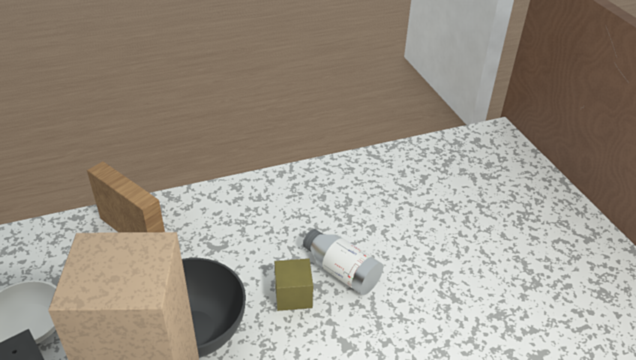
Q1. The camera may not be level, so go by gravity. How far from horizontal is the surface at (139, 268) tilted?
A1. 0°

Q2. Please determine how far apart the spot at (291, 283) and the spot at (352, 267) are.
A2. 83 mm

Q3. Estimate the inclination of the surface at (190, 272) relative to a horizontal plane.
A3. 71°

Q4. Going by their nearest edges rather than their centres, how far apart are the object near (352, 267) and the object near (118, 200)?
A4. 189 mm

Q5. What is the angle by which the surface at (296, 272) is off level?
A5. 0°

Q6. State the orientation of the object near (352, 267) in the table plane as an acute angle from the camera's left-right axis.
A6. 41°

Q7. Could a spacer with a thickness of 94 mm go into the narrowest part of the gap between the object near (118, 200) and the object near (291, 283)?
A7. yes

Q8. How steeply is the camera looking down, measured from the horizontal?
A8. 41°

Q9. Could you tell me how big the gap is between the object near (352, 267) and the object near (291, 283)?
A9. 18 mm

